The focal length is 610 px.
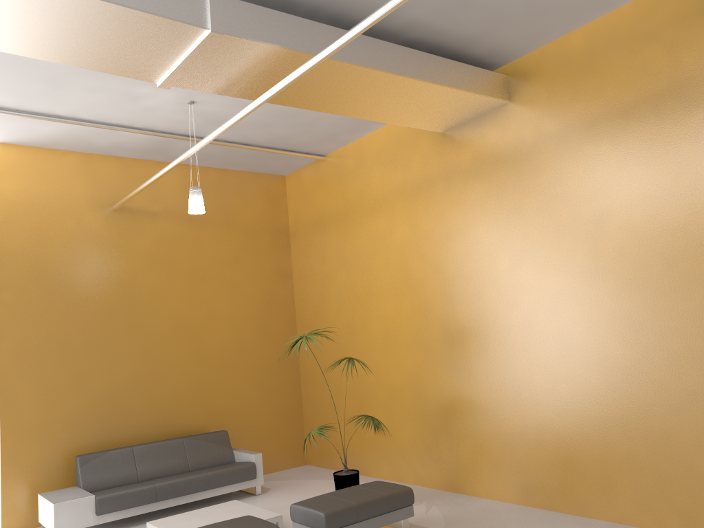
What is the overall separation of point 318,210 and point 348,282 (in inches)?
50.8

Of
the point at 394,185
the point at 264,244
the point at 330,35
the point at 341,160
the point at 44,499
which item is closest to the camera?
the point at 330,35

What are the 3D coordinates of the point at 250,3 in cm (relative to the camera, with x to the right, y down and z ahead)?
(-75, -192, 449)

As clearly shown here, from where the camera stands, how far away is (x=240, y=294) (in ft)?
29.4

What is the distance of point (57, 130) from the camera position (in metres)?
7.07

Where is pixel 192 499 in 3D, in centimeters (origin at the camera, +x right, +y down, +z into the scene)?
(-184, 271, 702)

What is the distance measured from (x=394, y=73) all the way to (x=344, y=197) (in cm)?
334

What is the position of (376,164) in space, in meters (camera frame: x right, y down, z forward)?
(0.32, -1.30, 7.99)

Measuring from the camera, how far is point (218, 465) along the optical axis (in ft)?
25.6

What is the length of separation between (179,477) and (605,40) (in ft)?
20.8

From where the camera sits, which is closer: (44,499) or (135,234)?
(44,499)

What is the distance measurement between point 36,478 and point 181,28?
5.52 m

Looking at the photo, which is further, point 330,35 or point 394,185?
point 394,185

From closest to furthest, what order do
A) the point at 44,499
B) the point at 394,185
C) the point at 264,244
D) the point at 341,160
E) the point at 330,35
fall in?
the point at 330,35 → the point at 44,499 → the point at 394,185 → the point at 341,160 → the point at 264,244

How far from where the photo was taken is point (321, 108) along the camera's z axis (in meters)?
5.94

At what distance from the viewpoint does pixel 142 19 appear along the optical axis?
13.3ft

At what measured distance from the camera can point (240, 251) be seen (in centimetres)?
906

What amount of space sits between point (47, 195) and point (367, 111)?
421 centimetres

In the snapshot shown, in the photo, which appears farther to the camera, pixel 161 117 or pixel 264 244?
pixel 264 244

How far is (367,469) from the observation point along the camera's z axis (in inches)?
318

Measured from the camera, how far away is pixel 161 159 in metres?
8.42

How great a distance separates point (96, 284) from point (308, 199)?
324 cm

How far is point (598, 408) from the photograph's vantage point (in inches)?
217
